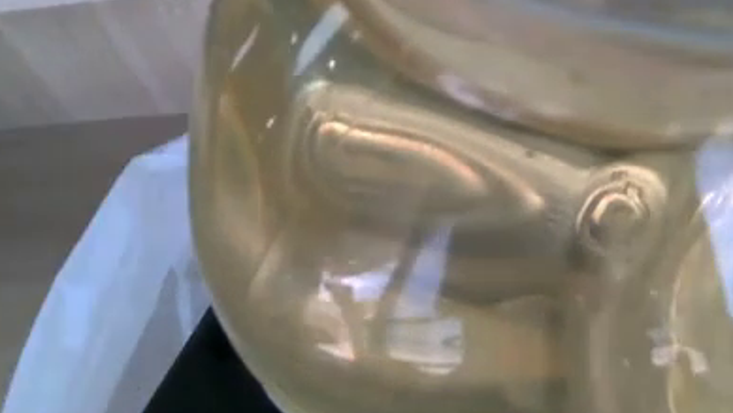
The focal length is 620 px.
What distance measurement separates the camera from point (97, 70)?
0.593m

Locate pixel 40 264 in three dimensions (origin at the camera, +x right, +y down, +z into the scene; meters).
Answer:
(-0.291, 0.053, 0.590)

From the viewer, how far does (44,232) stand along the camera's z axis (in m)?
0.616

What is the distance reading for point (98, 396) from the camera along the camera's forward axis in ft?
1.456

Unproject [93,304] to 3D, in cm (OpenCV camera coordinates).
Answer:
(-18.2, 6.6, 43.7)

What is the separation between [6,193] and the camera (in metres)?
0.667

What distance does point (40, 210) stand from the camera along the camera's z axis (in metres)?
0.638

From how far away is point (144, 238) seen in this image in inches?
18.70

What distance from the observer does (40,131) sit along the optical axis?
669 millimetres

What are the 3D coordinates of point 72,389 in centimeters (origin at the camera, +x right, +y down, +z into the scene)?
(-19.1, 12.0, 42.7)

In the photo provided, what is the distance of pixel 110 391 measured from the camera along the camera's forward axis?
0.452m

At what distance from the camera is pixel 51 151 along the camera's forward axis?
0.667 m
